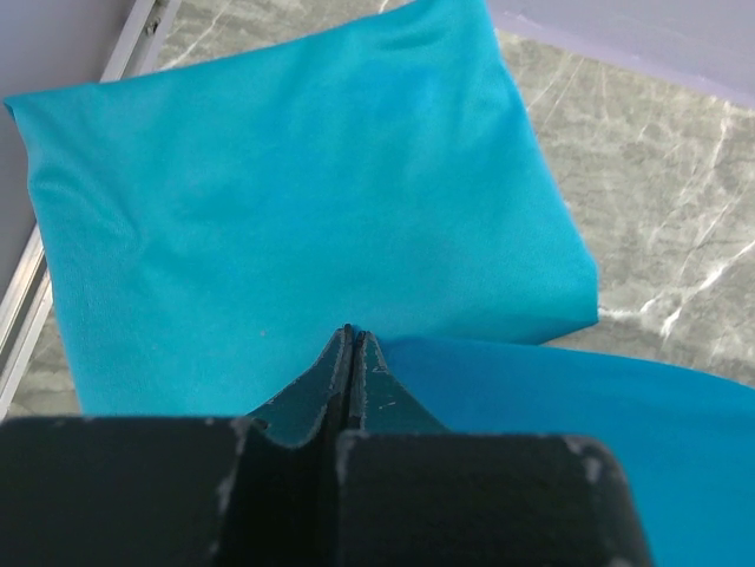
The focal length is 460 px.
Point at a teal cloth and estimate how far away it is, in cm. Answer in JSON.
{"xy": [242, 206], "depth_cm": 22.6}
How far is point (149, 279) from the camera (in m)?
0.217
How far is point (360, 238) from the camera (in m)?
0.221
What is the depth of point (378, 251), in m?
0.219
